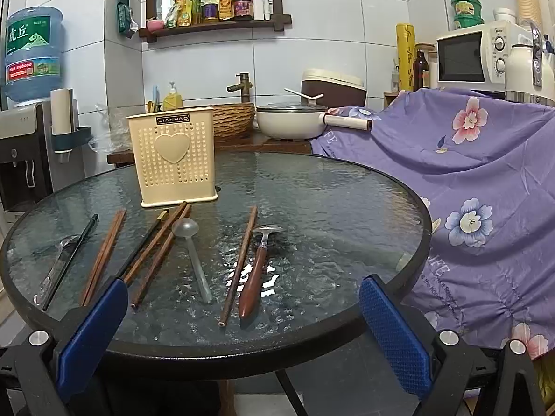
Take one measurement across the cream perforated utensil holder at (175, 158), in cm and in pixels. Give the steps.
Physical size ~ 13.1 cm
Edge pixels: (135, 161), (213, 152)
Size in the image = sqrt((213 - 135)**2 + (161 - 152)**2) = 79 px
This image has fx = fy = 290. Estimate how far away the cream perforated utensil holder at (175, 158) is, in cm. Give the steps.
Depth = focal length * physical size / size in the image = 290 * 13.1 / 79 = 48.1 cm
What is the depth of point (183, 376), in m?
0.178
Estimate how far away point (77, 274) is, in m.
0.280
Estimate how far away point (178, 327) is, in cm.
21.3
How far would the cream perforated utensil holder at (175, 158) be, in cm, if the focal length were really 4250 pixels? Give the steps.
Depth = focal length * physical size / size in the image = 4250 * 13.1 / 79 = 704.7 cm
